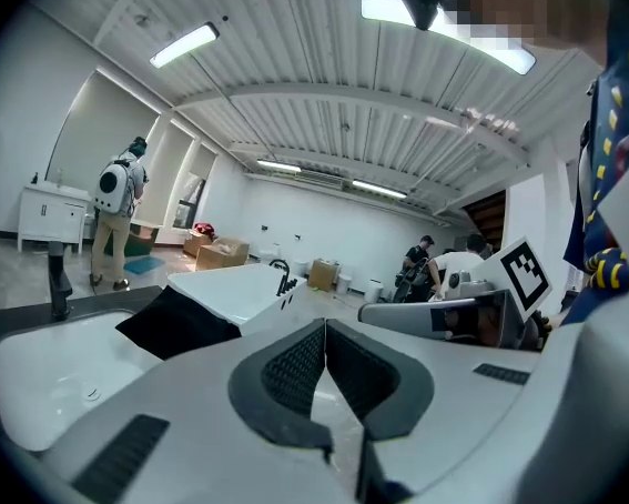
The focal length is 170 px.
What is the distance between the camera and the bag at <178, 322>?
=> 0.38 m
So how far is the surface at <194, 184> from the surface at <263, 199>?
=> 2.05 m
